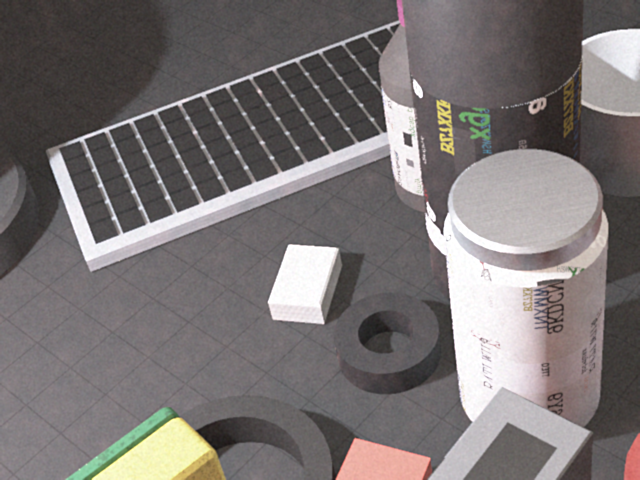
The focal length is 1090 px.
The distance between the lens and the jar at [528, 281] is 0.477 m.
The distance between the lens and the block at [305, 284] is 0.651 m.
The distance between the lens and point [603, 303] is 0.520 m.
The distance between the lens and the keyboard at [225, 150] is 0.756 m.
